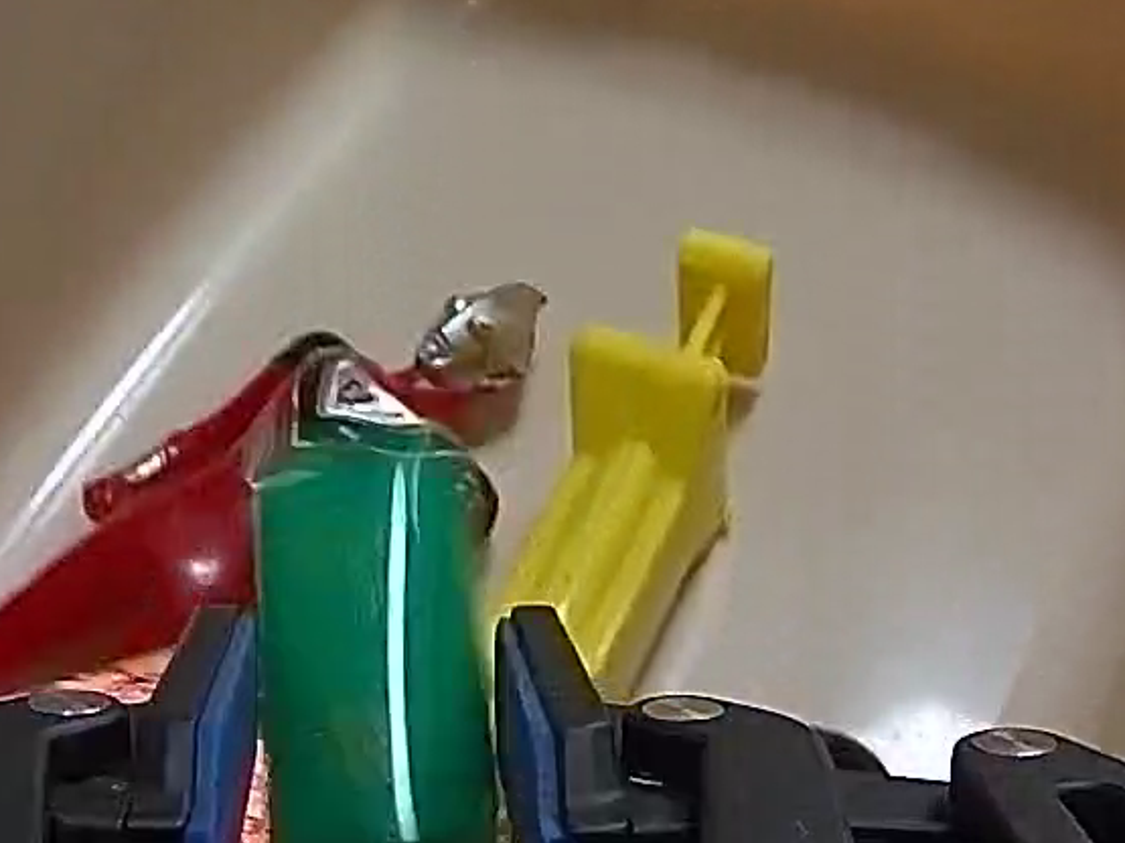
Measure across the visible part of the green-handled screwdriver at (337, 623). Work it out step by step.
Actual size ≈ 1.8 cm
Endpoints: (258, 625), (479, 621)
Size in pixels = √((479 - 258)² + (625 - 621)²) = 221 px
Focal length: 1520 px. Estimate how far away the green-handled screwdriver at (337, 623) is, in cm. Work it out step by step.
Distance = focal length · actual size / size in pixels = 1520 · 1.8 / 221 = 12.4 cm
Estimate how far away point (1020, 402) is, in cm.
24.6
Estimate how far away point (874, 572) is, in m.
0.23
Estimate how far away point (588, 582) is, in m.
0.20
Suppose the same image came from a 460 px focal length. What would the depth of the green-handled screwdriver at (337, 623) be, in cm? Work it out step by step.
Distance = focal length · actual size / size in pixels = 460 · 1.8 / 221 = 3.7 cm
